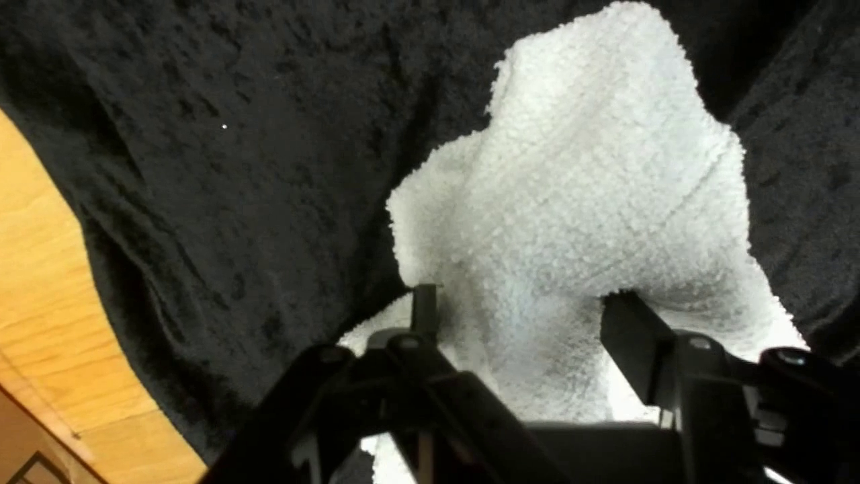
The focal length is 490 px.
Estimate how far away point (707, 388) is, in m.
0.10
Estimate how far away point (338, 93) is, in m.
0.17
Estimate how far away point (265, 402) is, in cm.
10.0
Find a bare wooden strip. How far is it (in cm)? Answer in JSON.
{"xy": [54, 282], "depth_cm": 20.5}
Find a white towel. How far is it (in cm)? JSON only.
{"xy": [591, 188], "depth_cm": 13.0}
